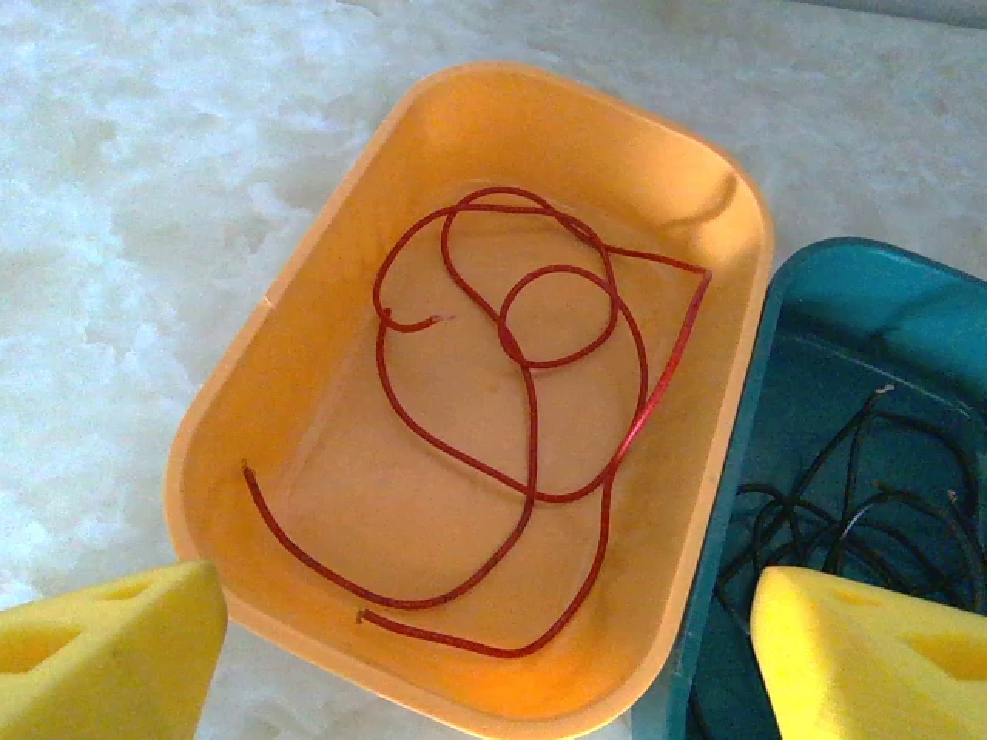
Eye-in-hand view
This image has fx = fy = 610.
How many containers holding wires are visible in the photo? There are two containers holding wires.
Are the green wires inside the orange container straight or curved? Curved, but they are red, not green.
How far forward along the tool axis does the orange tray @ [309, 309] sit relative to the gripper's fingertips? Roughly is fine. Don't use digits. fourteen centimetres
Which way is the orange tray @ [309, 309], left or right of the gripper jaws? left
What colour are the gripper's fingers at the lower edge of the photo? The gripper's fingers are yellow.
